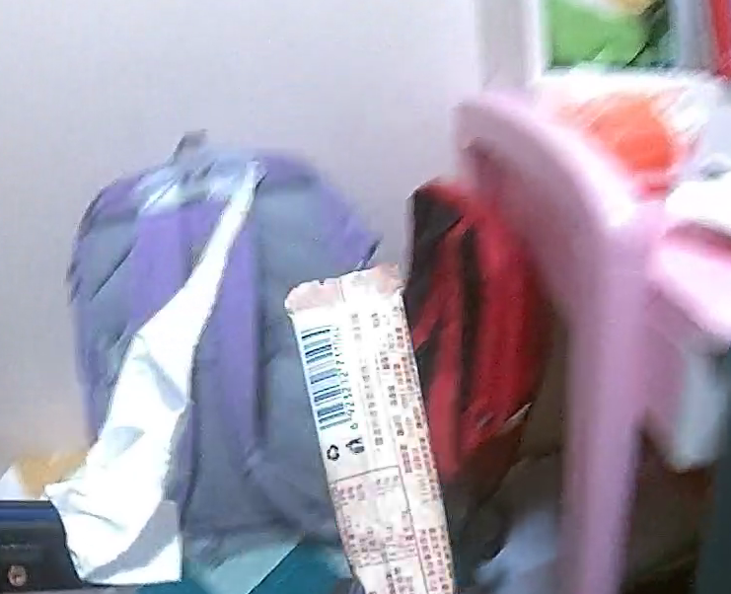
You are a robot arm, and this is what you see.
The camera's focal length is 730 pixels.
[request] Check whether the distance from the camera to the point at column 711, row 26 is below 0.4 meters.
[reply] No.
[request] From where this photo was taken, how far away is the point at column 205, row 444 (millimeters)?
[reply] I'd say 772 millimeters.
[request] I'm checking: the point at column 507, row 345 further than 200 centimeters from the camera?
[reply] No.
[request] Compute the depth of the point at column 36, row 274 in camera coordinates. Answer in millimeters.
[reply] Roughly 922 millimeters.
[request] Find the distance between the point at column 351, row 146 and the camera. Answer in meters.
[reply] Depth: 0.892 meters.
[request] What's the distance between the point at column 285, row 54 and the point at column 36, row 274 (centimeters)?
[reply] I'd say 43.0 centimeters.
